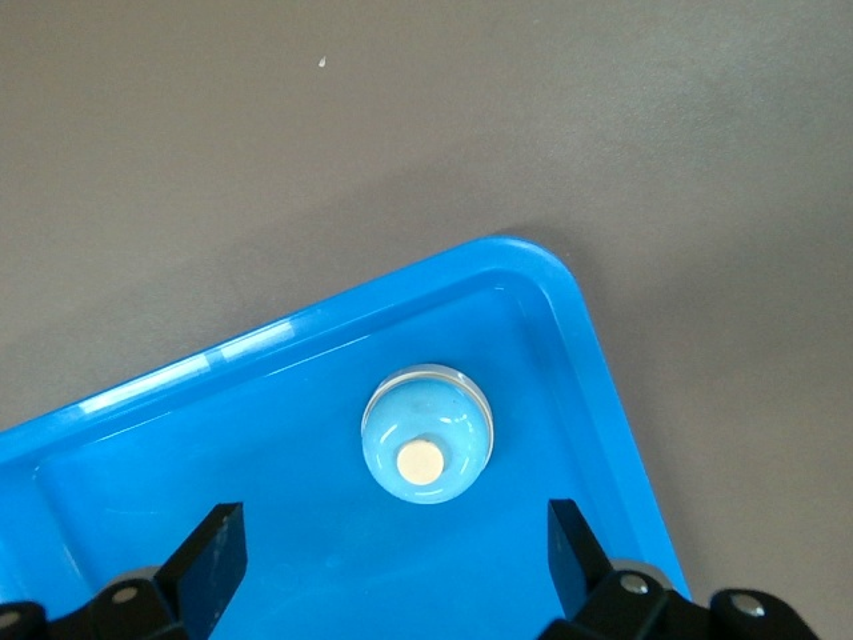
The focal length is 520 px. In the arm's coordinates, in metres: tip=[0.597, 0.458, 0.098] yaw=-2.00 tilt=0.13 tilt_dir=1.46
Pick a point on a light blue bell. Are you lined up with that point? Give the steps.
Light blue bell: pixel (427, 434)
Going straight down, the gripper lands at: (418, 444)
Gap right in the image ≈ 0.003 m
Gap up in the image ≈ 0.003 m
Image right, in the arm's axes = (cos(yaw), sin(yaw)) = (cos(-2.00), sin(-2.00)) = (-0.416, -0.909)
Image up, in the arm's axes = (-sin(yaw), cos(yaw)) = (0.909, -0.416)
Move = gap right × image right + gap up × image up = 0.003 × (-0.416, -0.909) + 0.003 × (0.909, -0.416) = (0.001, -0.004) m
Target = tip + move = (0.597, 0.458) + (0.001, -0.004) = (0.598, 0.454) m
Length of the move = √(0.001² + (-0.004)²) = 0.004 m
Lined up (within 0.02 m)? 0.004 < 0.02, so yes
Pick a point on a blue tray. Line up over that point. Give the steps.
Blue tray: pixel (160, 442)
Going straight down, the gripper lands at: (418, 444)
Gap right in the image ≈ -0.144 m
Gap up in the image ≈ -0.020 m
Image right, in the arm's axes = (cos(yaw), sin(yaw)) = (cos(-2.00), sin(-2.00)) = (-0.416, -0.909)
Image up, in the arm's axes = (-sin(yaw), cos(yaw)) = (0.909, -0.416)
Move = gap right × image right + gap up × image up = -0.144 × (-0.416, -0.909) + (-0.020) × (0.909, -0.416) = (0.042, 0.139) m
Target = tip + move = (0.597, 0.458) + (0.042, 0.139) = (0.639, 0.597) m
Length of the move = √(0.042² + 0.139²) = 0.145 m
Already lined up (within 0.02 m)? 0.145 ≥ 0.02, so no
